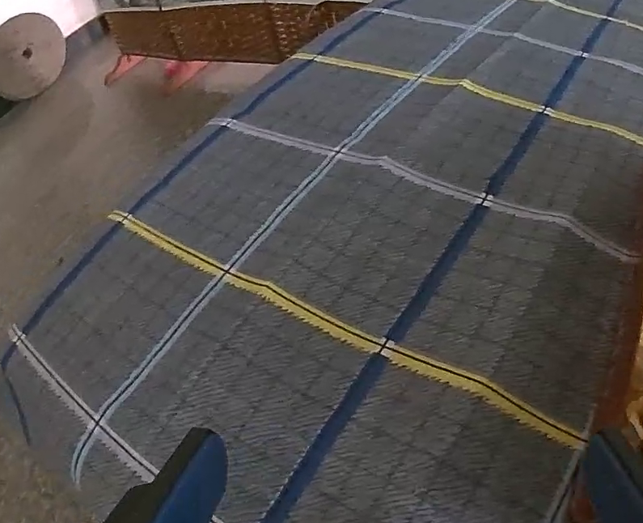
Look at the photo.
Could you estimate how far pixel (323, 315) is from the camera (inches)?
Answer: Depth: 9.6 in.
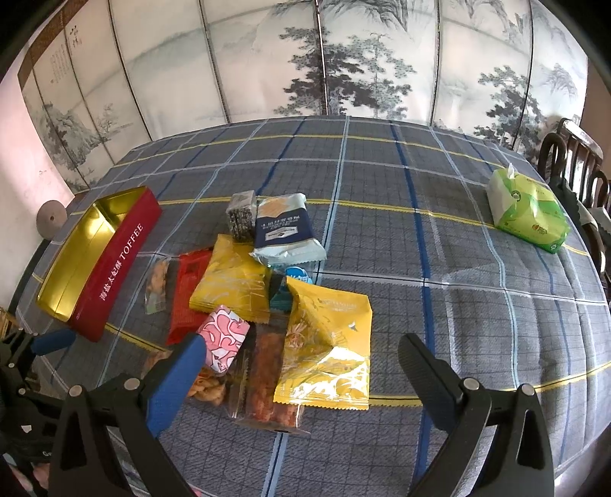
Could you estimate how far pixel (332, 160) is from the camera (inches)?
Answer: Depth: 13.7 in.
